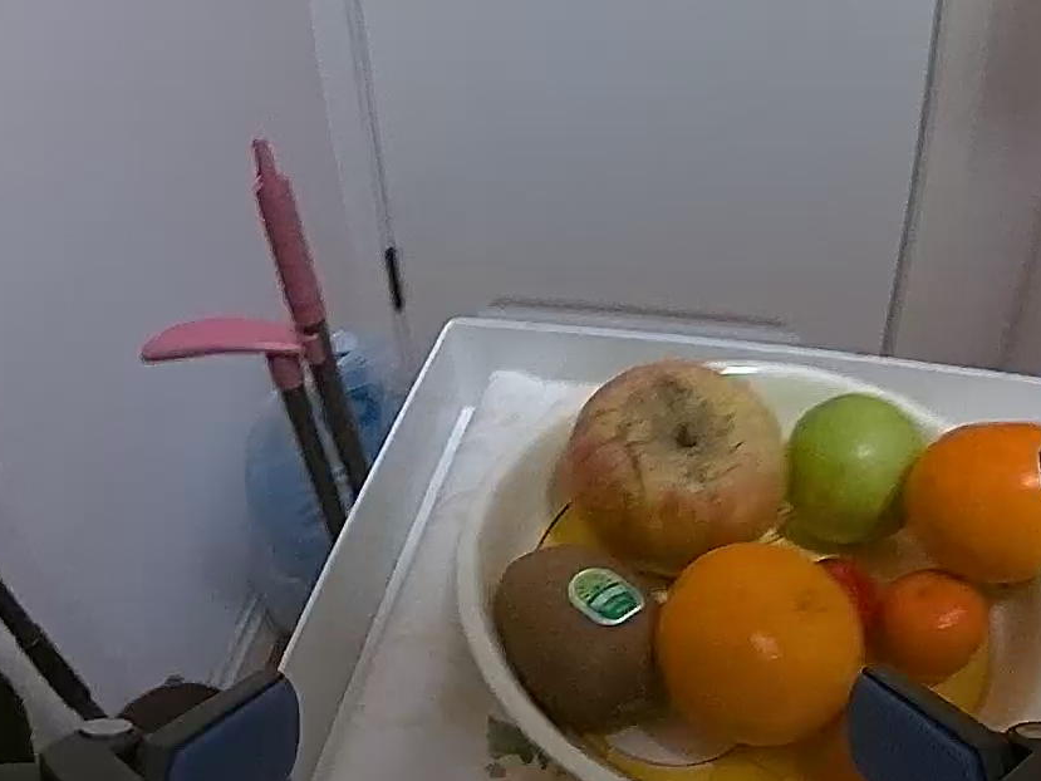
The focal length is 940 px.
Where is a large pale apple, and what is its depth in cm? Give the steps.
Pixel: (672, 462)
Endpoints: (568, 505), (777, 420)
Apparent span = sqrt((777 - 568)^2 + (505 - 420)^2) = 226 px
Physical span ≈ 7.3 cm
Distance = focal length * physical span / apparent span = 940 * 7.3 / 226 = 30.4 cm
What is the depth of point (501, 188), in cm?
127.7
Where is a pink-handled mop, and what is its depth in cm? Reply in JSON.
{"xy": [286, 253], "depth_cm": 47.9}
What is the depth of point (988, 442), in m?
0.266
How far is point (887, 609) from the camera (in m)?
0.277
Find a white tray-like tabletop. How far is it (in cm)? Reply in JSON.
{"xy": [462, 353], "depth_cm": 38.2}
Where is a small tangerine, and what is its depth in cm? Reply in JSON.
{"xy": [933, 625], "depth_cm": 26.9}
